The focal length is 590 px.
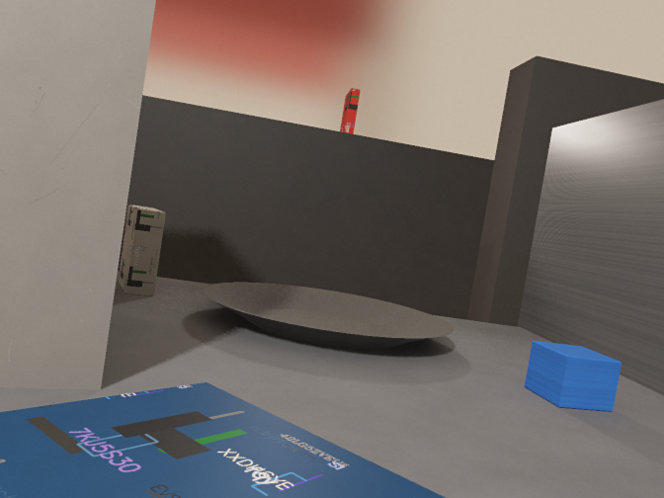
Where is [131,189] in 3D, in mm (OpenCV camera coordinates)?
(-328, -98, 979)

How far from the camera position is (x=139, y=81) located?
306 millimetres

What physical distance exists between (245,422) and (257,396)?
3.29 inches

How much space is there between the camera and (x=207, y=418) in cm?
25.8

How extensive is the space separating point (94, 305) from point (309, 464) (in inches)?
5.96

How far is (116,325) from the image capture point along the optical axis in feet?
1.510

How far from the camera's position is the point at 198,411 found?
26.5cm

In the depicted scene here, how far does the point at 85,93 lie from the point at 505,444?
0.289 meters

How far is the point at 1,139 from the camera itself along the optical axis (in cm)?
28.6

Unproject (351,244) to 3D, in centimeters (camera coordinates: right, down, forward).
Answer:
(3.4, -0.8, 102.8)

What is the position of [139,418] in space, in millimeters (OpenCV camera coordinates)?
(-80, 70, 247)

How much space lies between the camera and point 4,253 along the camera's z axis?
0.958 ft

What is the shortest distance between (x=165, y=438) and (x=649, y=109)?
57.5 centimetres

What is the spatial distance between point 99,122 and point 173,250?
712mm

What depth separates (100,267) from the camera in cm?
30.9

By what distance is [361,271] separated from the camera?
103.3 cm

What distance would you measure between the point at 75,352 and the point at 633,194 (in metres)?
0.542

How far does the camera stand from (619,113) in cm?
64.8
